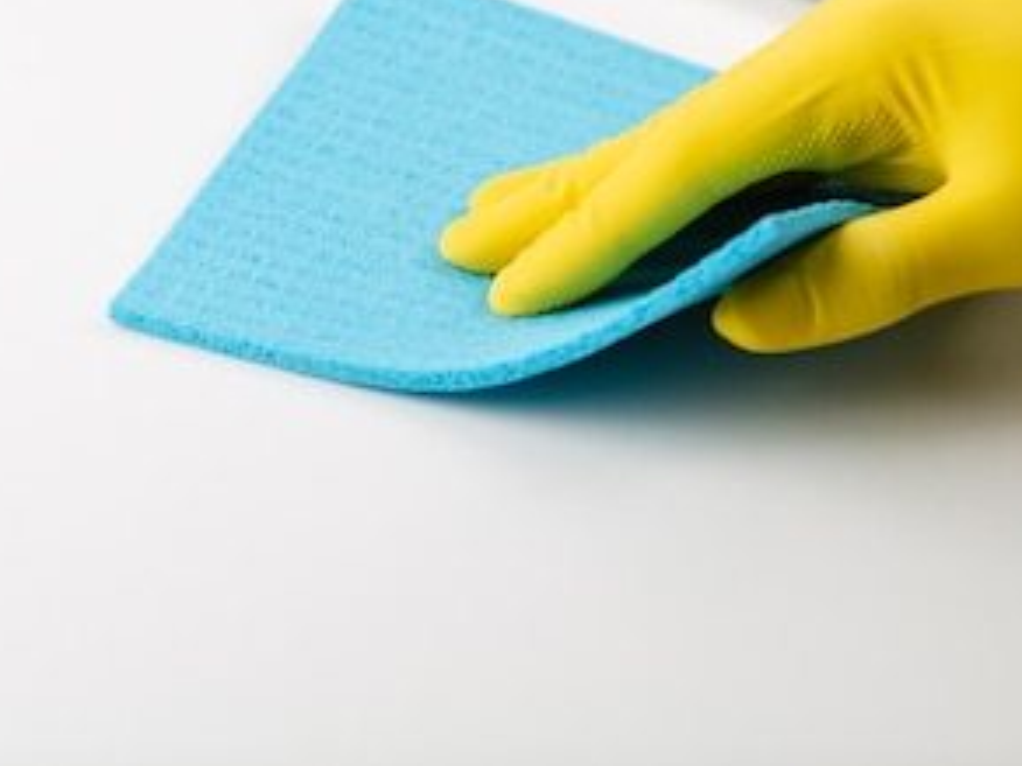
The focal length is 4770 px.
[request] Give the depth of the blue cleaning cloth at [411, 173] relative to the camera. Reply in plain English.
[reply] Along the camera's viewing axis, the blue cleaning cloth at [411, 173] is 120 cm out.
